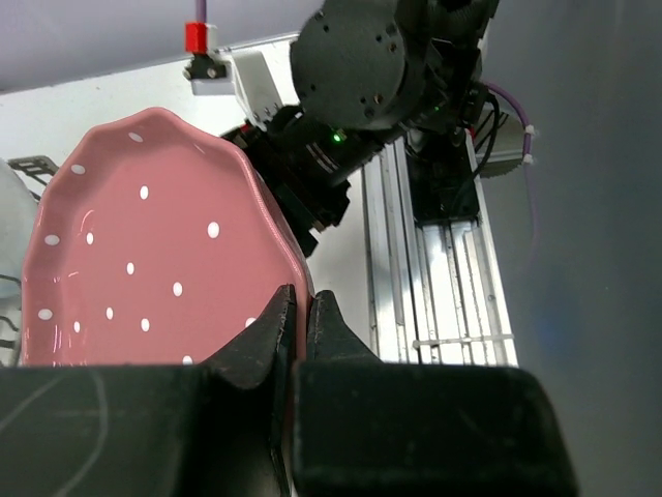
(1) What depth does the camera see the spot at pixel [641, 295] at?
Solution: That's 15.1 inches.
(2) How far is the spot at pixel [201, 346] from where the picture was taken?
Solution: Its depth is about 6.9 inches.
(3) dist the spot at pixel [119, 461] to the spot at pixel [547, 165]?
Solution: roughly 20.0 inches
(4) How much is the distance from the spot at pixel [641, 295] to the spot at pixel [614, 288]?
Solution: Close to 0.9 inches.
